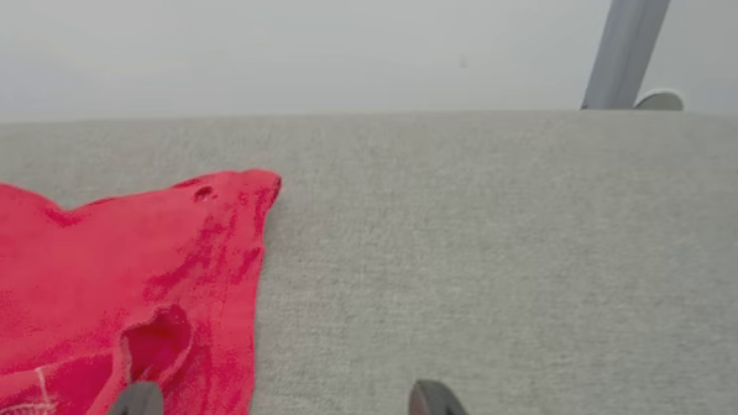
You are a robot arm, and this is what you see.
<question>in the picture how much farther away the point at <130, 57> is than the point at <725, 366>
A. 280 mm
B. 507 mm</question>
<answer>A.</answer>
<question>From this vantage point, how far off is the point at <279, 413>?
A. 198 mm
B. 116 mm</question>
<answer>A.</answer>
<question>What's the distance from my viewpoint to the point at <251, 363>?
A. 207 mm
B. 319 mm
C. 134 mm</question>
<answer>A.</answer>
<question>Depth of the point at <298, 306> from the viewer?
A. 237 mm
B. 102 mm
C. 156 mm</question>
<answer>A.</answer>
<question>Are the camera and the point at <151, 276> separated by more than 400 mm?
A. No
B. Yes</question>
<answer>A.</answer>
